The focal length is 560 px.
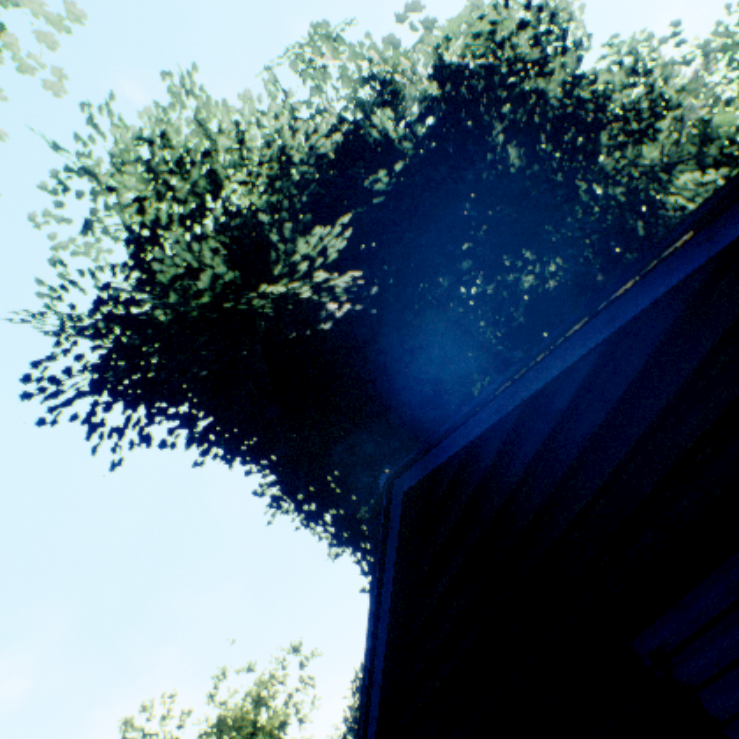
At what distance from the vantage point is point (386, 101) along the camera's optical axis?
18.8 m

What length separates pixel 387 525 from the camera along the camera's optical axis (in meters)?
5.09

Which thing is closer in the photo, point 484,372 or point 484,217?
point 484,217

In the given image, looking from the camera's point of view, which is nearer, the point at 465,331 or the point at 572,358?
the point at 572,358

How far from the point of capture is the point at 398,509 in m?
4.96

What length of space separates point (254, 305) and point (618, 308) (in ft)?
37.2

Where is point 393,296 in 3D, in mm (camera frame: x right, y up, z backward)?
(828, 2277, -18487)

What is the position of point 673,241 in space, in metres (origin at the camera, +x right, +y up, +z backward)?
(1.48, 0.61, -2.71)

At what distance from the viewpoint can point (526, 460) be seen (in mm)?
4370

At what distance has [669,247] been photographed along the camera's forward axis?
273cm

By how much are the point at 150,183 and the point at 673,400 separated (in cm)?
1879

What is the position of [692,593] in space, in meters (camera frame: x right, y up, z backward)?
(2.12, -1.47, -3.42)

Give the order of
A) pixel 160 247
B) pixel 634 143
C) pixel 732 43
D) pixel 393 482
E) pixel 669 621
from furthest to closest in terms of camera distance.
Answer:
pixel 732 43 > pixel 160 247 > pixel 634 143 > pixel 393 482 > pixel 669 621

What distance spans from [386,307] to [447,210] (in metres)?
3.82

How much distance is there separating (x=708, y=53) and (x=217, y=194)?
13.5 meters

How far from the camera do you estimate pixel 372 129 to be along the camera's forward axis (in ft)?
55.8

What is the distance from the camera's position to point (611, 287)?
118 inches

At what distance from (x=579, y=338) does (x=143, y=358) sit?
37.0 ft

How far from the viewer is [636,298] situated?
298 centimetres

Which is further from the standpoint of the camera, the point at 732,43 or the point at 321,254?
the point at 732,43

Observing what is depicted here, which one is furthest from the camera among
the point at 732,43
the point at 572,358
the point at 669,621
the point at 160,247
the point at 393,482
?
the point at 732,43

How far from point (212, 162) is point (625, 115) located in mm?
10893

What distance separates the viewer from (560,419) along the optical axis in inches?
160
